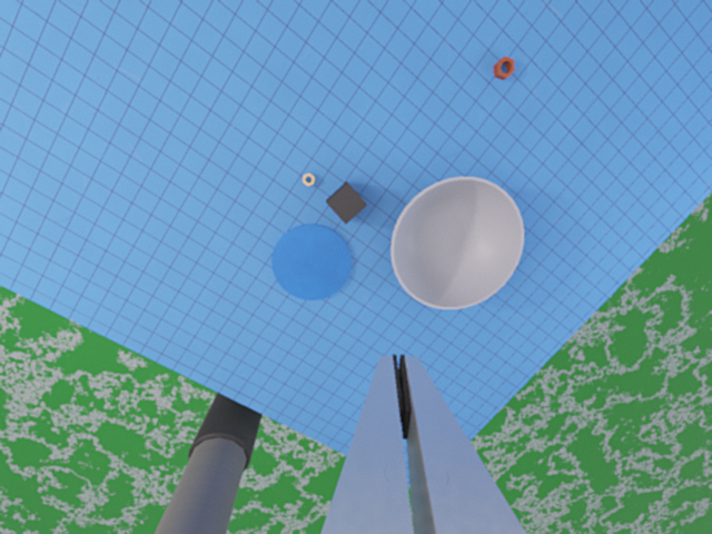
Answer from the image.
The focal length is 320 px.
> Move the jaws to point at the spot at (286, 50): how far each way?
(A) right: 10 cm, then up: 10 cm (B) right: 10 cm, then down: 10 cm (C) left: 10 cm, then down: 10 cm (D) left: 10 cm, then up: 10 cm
(D) left: 10 cm, then up: 10 cm
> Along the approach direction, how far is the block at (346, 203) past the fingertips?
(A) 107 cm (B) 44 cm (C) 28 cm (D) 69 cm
(C) 28 cm
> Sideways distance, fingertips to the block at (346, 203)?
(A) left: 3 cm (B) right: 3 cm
(A) left: 3 cm
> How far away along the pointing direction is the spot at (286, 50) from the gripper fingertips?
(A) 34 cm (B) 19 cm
(A) 34 cm
